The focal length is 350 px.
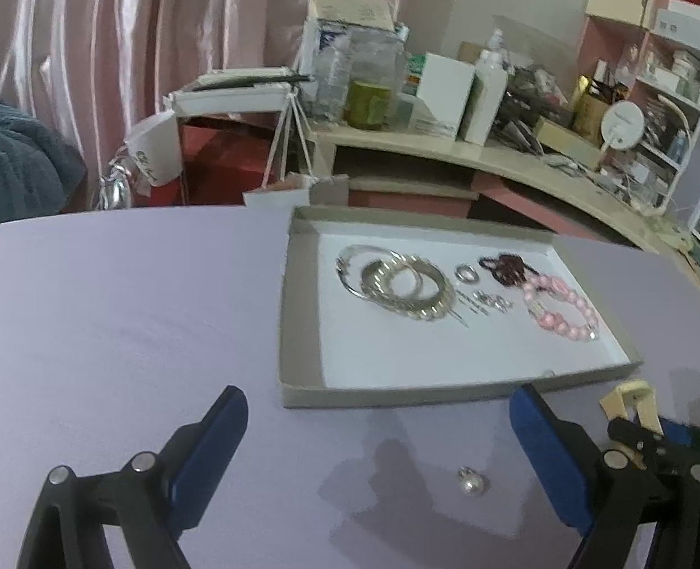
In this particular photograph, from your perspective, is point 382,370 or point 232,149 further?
point 232,149

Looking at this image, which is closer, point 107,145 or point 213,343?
point 213,343

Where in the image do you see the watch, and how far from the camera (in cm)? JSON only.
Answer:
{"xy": [631, 402], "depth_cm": 19.4}

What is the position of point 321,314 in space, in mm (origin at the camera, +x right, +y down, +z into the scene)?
(-21, 22, 251)

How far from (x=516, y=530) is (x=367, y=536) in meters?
0.09

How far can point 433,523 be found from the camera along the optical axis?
0.15 metres

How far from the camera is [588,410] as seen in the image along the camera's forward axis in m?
0.20

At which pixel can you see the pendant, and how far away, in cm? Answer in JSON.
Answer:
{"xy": [470, 483], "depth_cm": 16.1}

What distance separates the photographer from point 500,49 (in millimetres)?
783

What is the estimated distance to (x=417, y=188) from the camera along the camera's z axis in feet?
2.33

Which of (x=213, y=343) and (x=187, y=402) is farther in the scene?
(x=213, y=343)

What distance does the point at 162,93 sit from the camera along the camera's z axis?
713 mm

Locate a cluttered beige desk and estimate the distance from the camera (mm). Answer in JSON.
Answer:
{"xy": [437, 145], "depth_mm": 664}

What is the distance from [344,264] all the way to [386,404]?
0.14 meters

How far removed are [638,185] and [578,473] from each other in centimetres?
106.0

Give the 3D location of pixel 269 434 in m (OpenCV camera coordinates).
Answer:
(-0.047, 0.083, 0.178)

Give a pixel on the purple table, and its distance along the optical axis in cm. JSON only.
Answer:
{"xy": [101, 324], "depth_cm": 21.3}

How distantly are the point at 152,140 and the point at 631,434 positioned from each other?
0.67 metres

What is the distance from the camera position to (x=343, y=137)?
0.59 metres

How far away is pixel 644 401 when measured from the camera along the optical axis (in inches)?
7.37

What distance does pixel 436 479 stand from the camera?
0.545ft
